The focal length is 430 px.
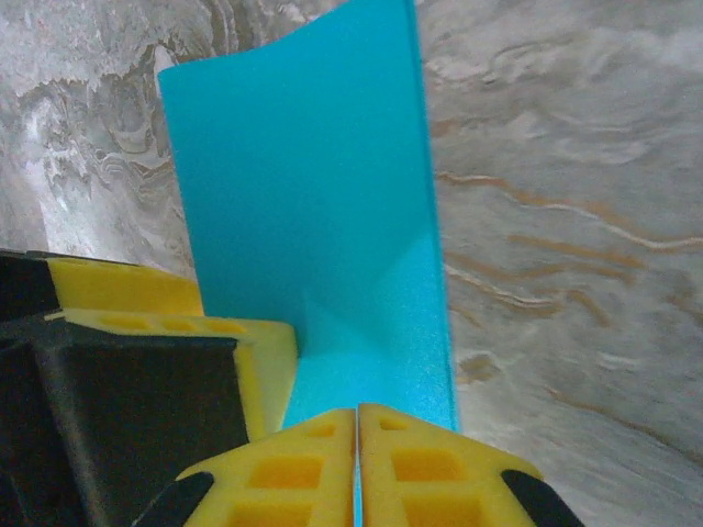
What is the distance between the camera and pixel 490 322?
9.1 centimetres

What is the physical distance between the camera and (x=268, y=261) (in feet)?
0.44

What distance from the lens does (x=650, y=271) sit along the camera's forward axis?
2.70 inches

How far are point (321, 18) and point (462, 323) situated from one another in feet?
0.26

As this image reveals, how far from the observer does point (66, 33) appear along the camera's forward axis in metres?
0.22

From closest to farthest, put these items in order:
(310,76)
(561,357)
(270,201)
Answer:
(561,357)
(310,76)
(270,201)

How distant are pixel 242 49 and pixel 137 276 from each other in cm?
9.4

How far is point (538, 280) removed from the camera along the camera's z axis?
82 millimetres

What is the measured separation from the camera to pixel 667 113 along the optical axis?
0.205 ft

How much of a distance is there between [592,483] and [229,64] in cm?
13.7

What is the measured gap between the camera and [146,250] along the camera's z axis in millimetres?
215

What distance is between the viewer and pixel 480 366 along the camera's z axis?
3.74 inches

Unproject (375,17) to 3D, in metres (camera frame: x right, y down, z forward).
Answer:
(0.005, -0.053, 0.092)

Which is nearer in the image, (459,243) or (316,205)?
(459,243)

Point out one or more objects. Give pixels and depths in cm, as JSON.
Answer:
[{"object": "paper", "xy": [308, 198], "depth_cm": 11.7}]

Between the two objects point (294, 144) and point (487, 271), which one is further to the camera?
point (294, 144)

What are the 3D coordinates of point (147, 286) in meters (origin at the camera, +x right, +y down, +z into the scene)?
(-0.081, 0.009, 0.168)

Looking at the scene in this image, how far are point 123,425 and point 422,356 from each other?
66mm
